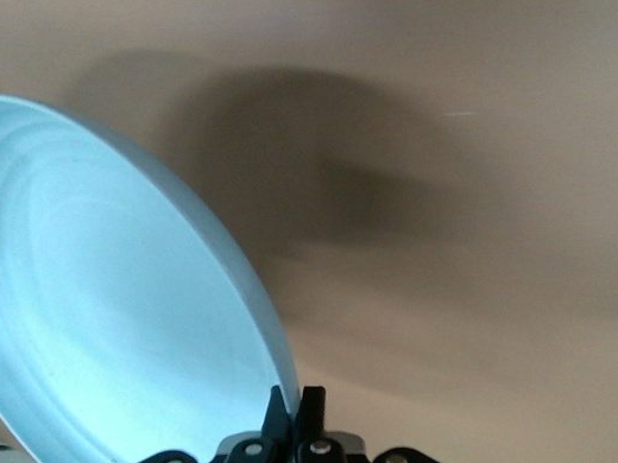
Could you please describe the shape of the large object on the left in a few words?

Round, with a curved rim

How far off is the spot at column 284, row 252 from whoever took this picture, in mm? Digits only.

261

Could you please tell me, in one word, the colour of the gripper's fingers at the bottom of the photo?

Black

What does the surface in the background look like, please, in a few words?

A plain, smooth beige surface with shadows

